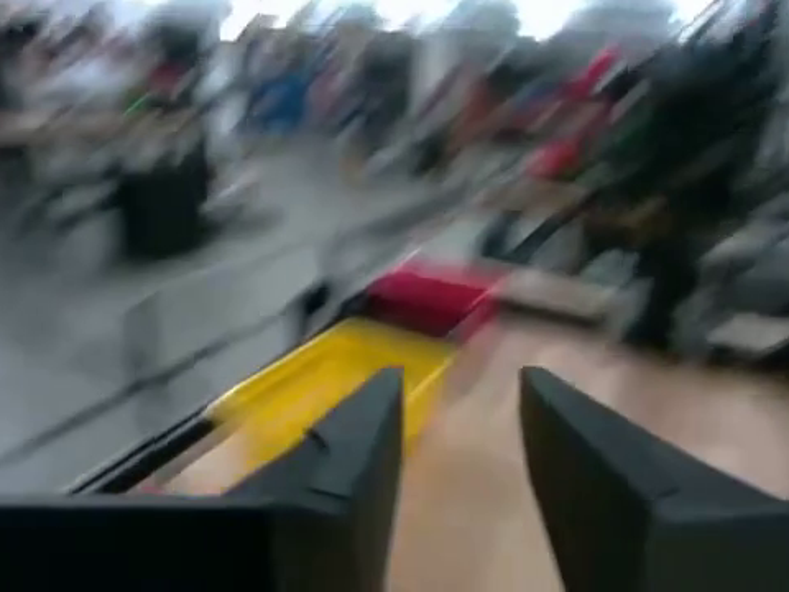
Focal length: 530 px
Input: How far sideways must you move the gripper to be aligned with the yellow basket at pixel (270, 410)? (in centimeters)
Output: left by 13.3
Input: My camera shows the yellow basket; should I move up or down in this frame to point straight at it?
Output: down
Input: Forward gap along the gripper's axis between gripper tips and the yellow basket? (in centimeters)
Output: 27.8
